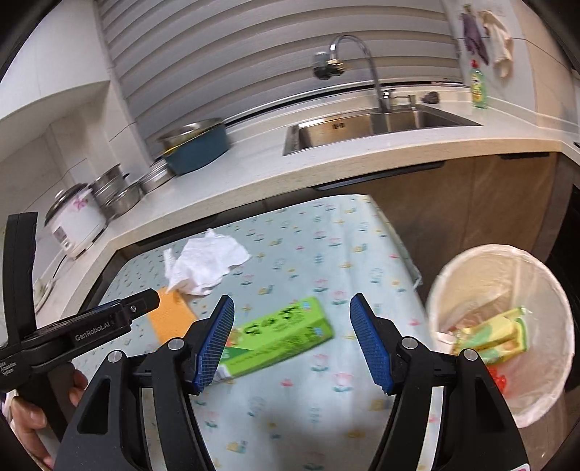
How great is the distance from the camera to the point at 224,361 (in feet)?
0.647

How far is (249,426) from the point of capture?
0.155 metres

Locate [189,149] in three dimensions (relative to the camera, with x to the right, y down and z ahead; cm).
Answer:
(-34.8, -32.3, 66.6)

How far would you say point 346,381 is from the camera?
16.9 centimetres

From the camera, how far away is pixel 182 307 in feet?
0.948

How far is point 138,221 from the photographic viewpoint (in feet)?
1.714

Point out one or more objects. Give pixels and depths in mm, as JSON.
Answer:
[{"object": "green carton", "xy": [279, 335], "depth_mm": 199}]

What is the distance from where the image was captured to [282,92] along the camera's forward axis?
80.4 cm

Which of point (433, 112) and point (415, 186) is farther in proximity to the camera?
point (433, 112)

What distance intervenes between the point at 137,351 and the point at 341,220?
391 mm

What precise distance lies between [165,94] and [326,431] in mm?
1229

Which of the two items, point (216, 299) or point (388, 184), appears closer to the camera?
point (216, 299)

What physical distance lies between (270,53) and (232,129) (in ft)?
1.267

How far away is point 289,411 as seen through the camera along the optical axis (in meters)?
0.160

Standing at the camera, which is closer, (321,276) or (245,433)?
(245,433)

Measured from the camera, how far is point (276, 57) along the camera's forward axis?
69.4 centimetres

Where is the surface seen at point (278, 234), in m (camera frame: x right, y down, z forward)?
(-0.022, -0.016, 0.380)

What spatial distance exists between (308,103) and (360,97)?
22.5 centimetres
